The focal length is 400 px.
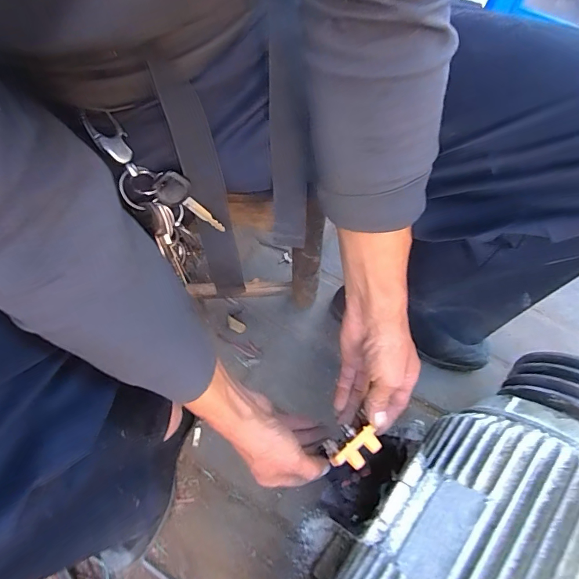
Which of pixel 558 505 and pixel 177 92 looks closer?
pixel 177 92

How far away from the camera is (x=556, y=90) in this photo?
0.257 meters

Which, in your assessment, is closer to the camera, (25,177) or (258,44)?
(25,177)

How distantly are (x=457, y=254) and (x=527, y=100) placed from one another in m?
0.151

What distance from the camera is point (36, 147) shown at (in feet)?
0.667

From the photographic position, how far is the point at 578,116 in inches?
9.79

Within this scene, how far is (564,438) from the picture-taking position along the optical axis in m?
0.399

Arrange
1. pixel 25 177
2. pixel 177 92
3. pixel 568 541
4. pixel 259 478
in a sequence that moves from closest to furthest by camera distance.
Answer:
pixel 25 177 → pixel 177 92 → pixel 568 541 → pixel 259 478

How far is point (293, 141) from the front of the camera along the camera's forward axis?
0.346 m

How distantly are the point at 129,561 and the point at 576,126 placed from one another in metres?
0.656

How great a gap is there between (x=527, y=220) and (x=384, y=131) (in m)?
0.122

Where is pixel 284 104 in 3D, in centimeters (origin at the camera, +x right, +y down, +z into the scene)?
(-0.4, -15.1, 33.0)

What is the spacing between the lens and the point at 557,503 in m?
0.361

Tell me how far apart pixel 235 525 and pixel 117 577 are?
0.165 metres

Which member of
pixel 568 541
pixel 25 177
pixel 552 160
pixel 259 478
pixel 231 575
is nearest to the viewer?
pixel 25 177

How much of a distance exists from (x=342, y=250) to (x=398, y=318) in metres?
0.083

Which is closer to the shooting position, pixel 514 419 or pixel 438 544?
pixel 438 544

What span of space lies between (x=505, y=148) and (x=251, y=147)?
7.79 inches

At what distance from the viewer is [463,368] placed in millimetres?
657

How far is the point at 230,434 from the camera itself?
383 millimetres

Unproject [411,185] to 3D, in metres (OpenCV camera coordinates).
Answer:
(0.092, -0.079, 0.305)

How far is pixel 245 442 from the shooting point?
0.394 m

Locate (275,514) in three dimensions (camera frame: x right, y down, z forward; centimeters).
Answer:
(-1.9, 32.1, 57.6)
